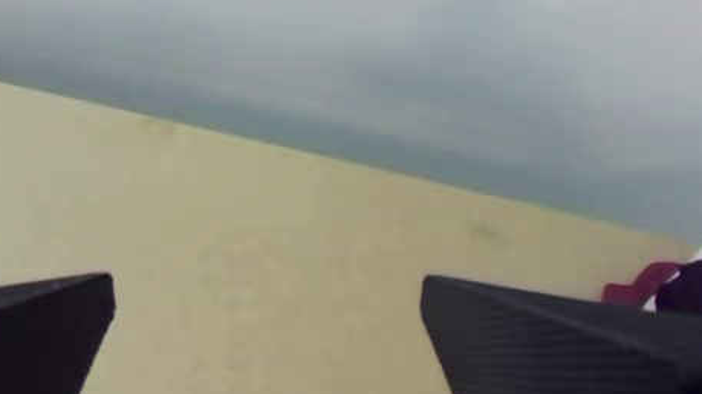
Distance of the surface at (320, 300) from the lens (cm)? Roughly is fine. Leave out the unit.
38
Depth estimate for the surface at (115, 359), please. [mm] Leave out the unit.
326
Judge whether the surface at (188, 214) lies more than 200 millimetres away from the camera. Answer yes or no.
yes
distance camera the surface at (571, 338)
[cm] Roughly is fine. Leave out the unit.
7
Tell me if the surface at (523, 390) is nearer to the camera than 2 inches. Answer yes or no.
no
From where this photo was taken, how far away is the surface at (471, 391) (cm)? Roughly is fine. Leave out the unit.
9
